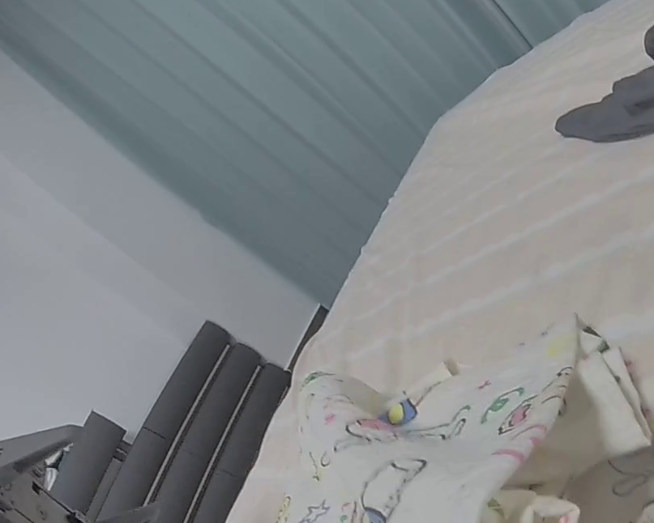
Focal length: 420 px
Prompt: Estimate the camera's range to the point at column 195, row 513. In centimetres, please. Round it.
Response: Approximately 162 cm.

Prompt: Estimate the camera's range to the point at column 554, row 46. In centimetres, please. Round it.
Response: Approximately 89 cm.

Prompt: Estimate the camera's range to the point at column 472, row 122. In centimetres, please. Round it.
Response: Approximately 88 cm.

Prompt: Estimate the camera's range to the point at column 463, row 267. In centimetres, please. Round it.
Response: Approximately 41 cm.

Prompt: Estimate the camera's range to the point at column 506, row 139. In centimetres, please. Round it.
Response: Approximately 60 cm.

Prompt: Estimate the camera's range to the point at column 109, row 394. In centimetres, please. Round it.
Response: Approximately 187 cm.

